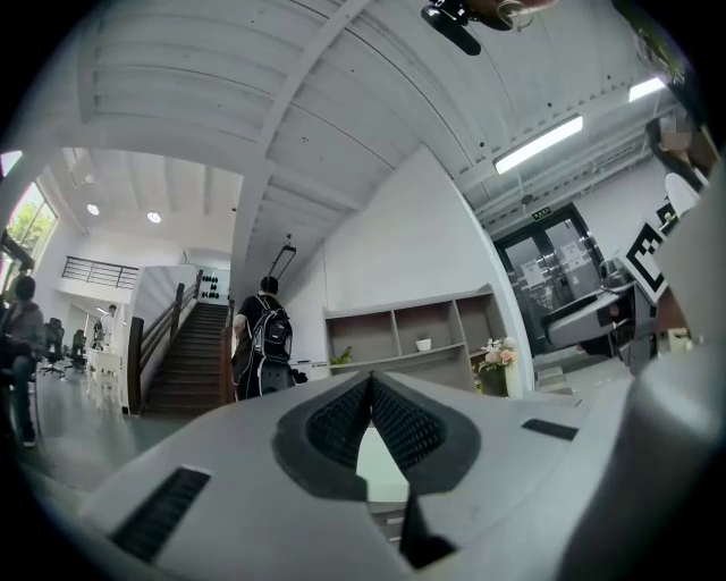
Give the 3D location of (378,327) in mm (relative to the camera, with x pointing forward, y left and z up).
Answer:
(870, -60, -205)

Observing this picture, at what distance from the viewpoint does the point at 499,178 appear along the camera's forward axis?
1.726 m

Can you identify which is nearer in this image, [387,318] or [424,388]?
[424,388]

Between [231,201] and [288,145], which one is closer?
[288,145]

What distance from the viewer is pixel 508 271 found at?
2823mm

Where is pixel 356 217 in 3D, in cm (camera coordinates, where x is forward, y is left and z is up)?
(210.5, 12.8, 90.9)

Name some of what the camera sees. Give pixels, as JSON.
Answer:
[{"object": "green box", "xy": [381, 466]}]

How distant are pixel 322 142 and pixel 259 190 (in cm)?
79.5

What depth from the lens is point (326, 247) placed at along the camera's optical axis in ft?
8.652

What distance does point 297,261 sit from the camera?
3172mm

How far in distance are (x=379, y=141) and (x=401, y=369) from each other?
1.935 m

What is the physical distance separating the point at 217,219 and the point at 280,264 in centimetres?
268.9

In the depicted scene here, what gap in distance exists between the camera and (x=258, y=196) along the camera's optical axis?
1521 millimetres

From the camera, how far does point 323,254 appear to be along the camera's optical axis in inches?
104.84

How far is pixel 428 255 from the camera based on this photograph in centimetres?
127.5

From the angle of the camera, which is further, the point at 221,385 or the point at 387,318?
the point at 221,385

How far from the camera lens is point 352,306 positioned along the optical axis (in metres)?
1.924

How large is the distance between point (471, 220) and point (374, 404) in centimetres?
130.1
